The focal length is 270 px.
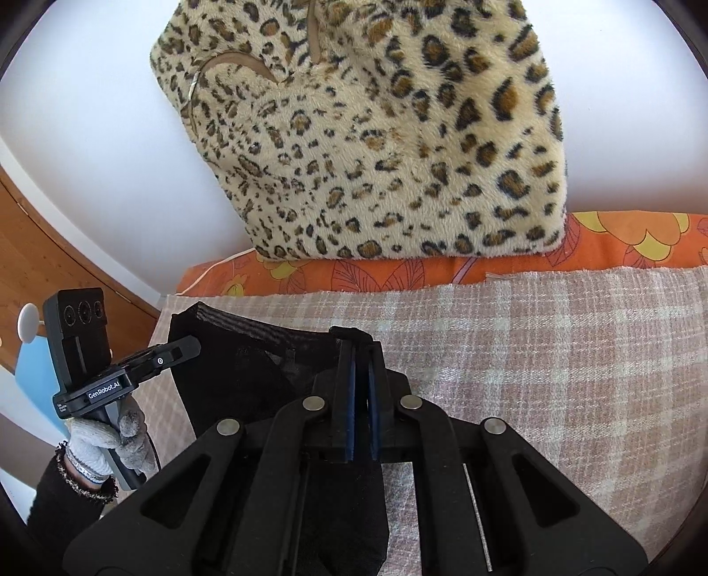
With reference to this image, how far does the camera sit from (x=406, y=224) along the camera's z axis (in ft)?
0.716

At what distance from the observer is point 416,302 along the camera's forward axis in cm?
21.7

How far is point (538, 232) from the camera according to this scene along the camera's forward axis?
166 millimetres

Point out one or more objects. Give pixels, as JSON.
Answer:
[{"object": "garment", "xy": [248, 377]}, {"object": "wooden panel", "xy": [53, 248]}]

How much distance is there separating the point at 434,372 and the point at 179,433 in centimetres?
33.6

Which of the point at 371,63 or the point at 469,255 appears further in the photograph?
the point at 469,255

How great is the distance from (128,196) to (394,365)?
2.424 feet

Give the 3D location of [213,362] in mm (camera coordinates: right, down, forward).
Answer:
(-113, 64, 188)

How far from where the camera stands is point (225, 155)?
0.821ft

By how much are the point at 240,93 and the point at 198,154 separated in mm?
192

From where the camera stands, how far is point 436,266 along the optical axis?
228 mm

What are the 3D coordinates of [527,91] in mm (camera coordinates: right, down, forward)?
(101, -111, 108)

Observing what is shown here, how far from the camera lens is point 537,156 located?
0.134 m

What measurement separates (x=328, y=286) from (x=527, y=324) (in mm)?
189

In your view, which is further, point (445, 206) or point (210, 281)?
point (210, 281)

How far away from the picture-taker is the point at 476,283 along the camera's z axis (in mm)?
198

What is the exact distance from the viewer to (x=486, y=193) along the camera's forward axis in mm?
169

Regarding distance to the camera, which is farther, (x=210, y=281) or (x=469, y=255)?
(x=210, y=281)
